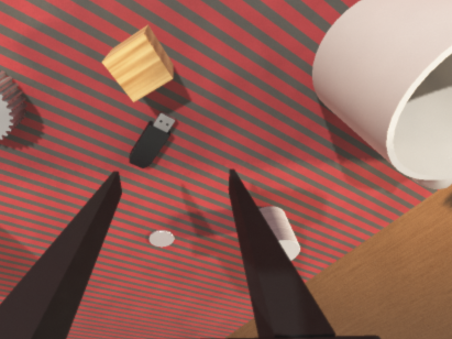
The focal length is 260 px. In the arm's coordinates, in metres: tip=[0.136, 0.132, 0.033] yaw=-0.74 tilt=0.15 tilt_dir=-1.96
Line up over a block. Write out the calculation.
Block: at (140, 64)
Spot straight below the gripper: (174, 112)
Error right in the image: about -0.017 m
Error up in the image: about 0.044 m
Image right, in the arm's axes = (cos(yaw), sin(yaw)) = (cos(-0.74), sin(-0.74)) = (0.738, -0.674)
Image up, in the arm's axes = (-sin(yaw), cos(yaw)) = (0.674, 0.738)
Move = error right * image right + error up * image up = -0.017 * (0.738, -0.674) + 0.044 * (0.674, 0.738) = (0.017, 0.044) m
New position = tip + move = (0.136, 0.132) + (0.017, 0.044) = (0.153, 0.176) m
Distance to move = sqrt(0.017^2 + 0.044^2) = 0.047 m
Lined up before moving (within 0.02 m)? 0.047 >= 0.02, so no
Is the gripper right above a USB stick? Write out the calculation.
USB stick: at (151, 141)
Spot straight below the gripper: (174, 112)
Error right in the image: about -0.019 m
Error up in the image: about -0.020 m
Image right, in the arm's axes = (cos(yaw), sin(yaw)) = (cos(-0.74), sin(-0.74)) = (0.738, -0.674)
Image up, in the arm's axes = (-sin(yaw), cos(yaw)) = (0.674, 0.738)
Move = error right * image right + error up * image up = -0.019 * (0.738, -0.674) + (-0.020) * (0.674, 0.738) = (-0.028, -0.002) m
New position = tip + move = (0.136, 0.132) + (-0.028, -0.002) = (0.108, 0.130) m
Distance to move = sqrt((-0.028)^2 + (-0.002)^2) = 0.028 m
Lined up (within 0.02 m)? 0.028 >= 0.02, so no
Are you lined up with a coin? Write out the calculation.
Coin: at (162, 238)
Spot straight below the gripper: (174, 112)
Error right in the image: about -0.021 m
Error up in the image: about -0.144 m
Image right, in the arm's axes = (cos(yaw), sin(yaw)) = (cos(-0.74), sin(-0.74)) = (0.738, -0.674)
Image up, in the arm's axes = (-sin(yaw), cos(yaw)) = (0.674, 0.738)
Move = error right * image right + error up * image up = -0.021 * (0.738, -0.674) + (-0.144) * (0.674, 0.738) = (-0.113, -0.092) m
New position = tip + move = (0.136, 0.132) + (-0.113, -0.092) = (0.023, 0.040) m
Distance to move = sqrt((-0.113)^2 + (-0.092)^2) = 0.146 m
Lined up (within 0.02 m)? 0.146 >= 0.02, so no
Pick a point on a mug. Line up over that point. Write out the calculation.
Mug: at (390, 67)
Spot straight below the gripper: (174, 112)
Error right in the image: about 0.100 m
Error up in the image: about 0.049 m
Image right, in the arm's axes = (cos(yaw), sin(yaw)) = (cos(-0.74), sin(-0.74)) = (0.738, -0.674)
Image up, in the arm's axes = (-sin(yaw), cos(yaw)) = (0.674, 0.738)
Move = error right * image right + error up * image up = 0.100 * (0.738, -0.674) + 0.049 * (0.674, 0.738) = (0.107, -0.031) m
New position = tip + move = (0.136, 0.132) + (0.107, -0.031) = (0.243, 0.101) m
Distance to move = sqrt(0.107^2 + (-0.031)^2) = 0.111 m
Lined up before moving (within 0.02 m)? 0.111 >= 0.02, so no
